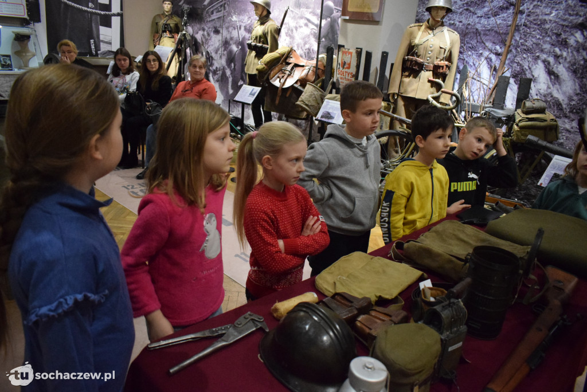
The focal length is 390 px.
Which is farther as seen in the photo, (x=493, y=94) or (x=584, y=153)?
(x=493, y=94)

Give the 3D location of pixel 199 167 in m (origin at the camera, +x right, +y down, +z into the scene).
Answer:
(-0.33, -0.10, 1.37)

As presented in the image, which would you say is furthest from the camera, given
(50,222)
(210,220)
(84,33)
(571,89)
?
(84,33)

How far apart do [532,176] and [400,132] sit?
6.77ft

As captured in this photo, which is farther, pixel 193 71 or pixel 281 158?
pixel 193 71

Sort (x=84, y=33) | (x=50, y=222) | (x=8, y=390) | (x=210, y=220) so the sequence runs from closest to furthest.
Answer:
(x=50, y=222) → (x=210, y=220) → (x=8, y=390) → (x=84, y=33)

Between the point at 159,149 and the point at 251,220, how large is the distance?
46 cm

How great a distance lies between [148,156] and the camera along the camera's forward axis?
5.38m

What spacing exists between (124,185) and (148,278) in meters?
4.31

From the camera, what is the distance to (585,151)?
2.21 meters

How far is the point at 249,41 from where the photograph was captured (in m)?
6.65

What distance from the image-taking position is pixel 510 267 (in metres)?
1.19

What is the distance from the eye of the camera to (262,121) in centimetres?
733

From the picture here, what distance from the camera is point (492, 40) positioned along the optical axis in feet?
17.2

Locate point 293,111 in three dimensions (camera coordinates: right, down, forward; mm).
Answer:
(4, -1226, 5668)

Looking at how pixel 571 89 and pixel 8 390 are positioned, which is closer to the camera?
pixel 8 390

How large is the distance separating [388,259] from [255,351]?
843 millimetres

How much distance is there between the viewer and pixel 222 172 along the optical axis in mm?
1443

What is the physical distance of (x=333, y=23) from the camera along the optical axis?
6.17 metres

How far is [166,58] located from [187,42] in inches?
26.1

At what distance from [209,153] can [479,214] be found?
5.64ft

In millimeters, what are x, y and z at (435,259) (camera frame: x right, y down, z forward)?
(587, 264, 1616)

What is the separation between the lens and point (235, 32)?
8.16 metres
